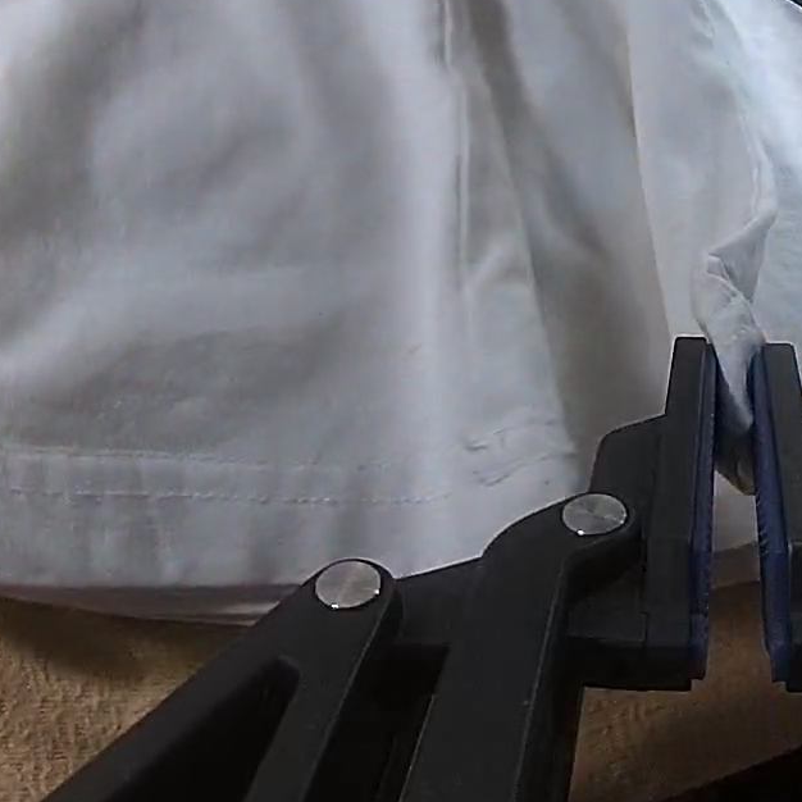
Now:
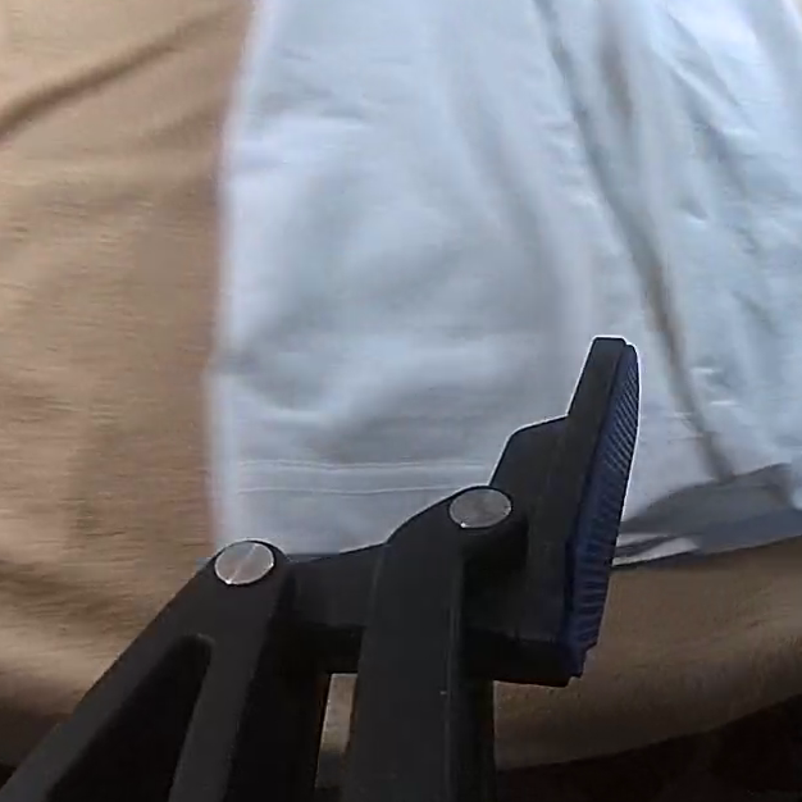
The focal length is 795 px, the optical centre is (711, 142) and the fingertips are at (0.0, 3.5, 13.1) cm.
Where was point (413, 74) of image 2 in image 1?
out of view
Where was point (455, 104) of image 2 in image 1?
out of view
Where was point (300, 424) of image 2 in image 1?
out of view
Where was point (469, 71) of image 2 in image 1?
out of view
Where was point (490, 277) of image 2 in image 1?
[297, 177]
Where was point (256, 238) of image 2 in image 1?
out of view
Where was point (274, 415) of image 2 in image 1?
out of view
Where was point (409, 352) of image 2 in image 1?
[163, 280]
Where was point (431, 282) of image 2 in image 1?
[214, 177]
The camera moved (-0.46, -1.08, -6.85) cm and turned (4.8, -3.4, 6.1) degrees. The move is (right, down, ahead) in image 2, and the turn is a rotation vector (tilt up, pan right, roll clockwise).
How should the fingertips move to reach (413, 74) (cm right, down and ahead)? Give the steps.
In image 1: out of view, so can't triangulate
Depth by eye ≈ 22.4 cm
Right of the camera ≈ -8.9 cm
Down from the camera ≈ -2.0 cm
Offset = (right, down, depth) - fingertips = (-8.9, -2.0, 22.4) - (0.0, 3.5, 13.1) = (-8.9, -5.5, 9.3) cm
Would closing now pinch that exact spot? no
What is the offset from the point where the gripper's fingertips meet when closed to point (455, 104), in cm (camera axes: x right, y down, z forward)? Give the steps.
In image 1: out of view, so can't triangulate
Depth by eye ≈ 22.4 cm
Right of the camera ≈ -7.5 cm
Down from the camera ≈ -1.1 cm
Offset = (right, down, depth) - fingertips = (-7.5, -1.1, 22.4) - (0.0, 3.5, 13.1) = (-7.5, -4.6, 9.3) cm
Would closing now pinch that exact spot? no
